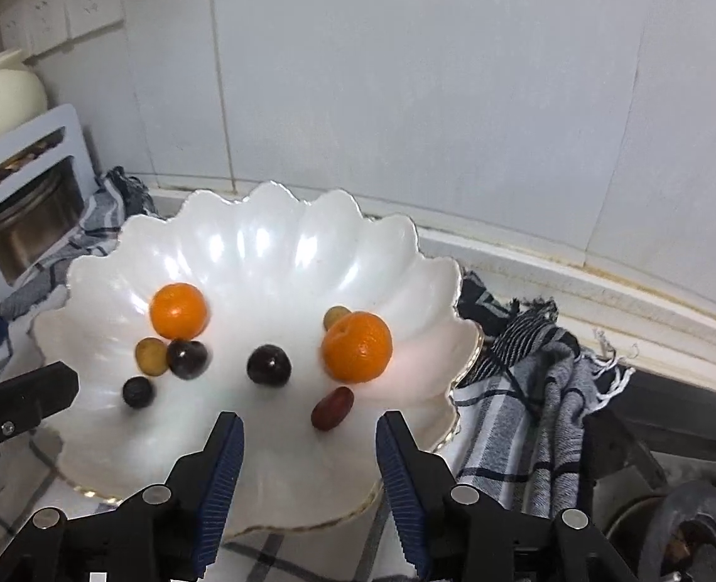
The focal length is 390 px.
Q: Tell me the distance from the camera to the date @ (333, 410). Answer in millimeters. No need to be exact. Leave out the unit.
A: 221
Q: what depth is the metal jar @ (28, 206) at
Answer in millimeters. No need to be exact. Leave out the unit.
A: 290
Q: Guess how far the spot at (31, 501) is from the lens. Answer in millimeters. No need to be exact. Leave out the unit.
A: 157
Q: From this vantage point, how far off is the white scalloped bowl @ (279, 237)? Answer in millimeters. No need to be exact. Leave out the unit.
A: 323
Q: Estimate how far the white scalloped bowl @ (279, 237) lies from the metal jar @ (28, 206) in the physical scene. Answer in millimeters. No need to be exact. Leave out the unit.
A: 281
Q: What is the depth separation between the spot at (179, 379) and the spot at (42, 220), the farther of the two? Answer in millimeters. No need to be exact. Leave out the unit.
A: 78
